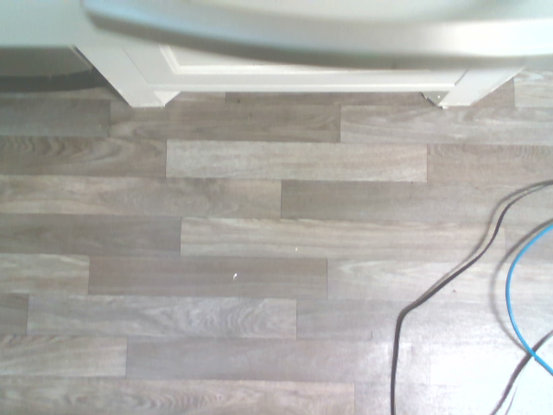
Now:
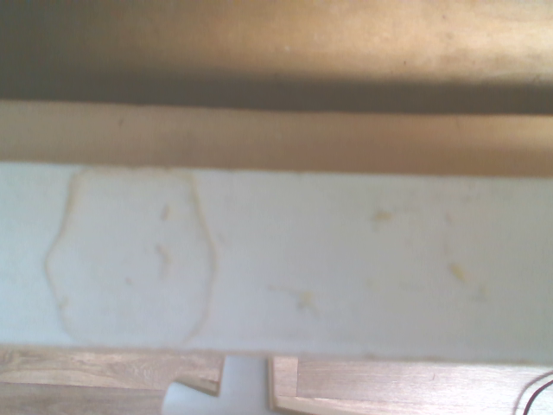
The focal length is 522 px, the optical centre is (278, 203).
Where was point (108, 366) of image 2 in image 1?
[98, 195]
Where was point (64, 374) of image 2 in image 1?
[55, 204]
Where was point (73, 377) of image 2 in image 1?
[65, 206]
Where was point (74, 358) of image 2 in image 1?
[65, 188]
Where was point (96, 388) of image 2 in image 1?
[87, 216]
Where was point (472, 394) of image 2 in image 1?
[446, 212]
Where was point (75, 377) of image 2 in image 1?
[66, 206]
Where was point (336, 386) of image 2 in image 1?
[317, 209]
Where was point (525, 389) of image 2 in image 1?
[497, 206]
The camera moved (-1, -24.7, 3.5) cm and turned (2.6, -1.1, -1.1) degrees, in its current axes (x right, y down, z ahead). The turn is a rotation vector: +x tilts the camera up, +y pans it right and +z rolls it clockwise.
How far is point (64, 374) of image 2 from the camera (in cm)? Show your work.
Match in image 1: (55, 204)
Lens distortion: small
With the camera's turn undone = (55, 204) rotated by (-2.6, 1.1, 1.1) degrees = (66, 223)
Disparity in y = 223 - 374 = -151 px
Pixels from centre = 223 - 203 = 20 px
Depth = (focal length * move down - pixels from centre * move ahead) / disparity = (522 * (-24.7) - 20 * 3.5) / (-151) = (-12893.4 - 70) / (-151) = -12963.4 / (-151) = 85.9 cm
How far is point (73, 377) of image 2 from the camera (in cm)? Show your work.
Match in image 1: (65, 206)
Lens distortion: small
With the camera's turn undone = (65, 206) rotated by (-2.6, 1.1, 1.1) degrees = (76, 226)
Disparity in y = 226 - 377 = -151 px
Pixels from centre = 226 - 203 = 23 px
Depth = (focal length * move down - pixels from centre * move ahead) / disparity = (522 * (-24.7) - 23 * 3.5) / (-151) = (-12893.4 - 80.5) / (-151) = -12973.9 / (-151) = 85.9 cm
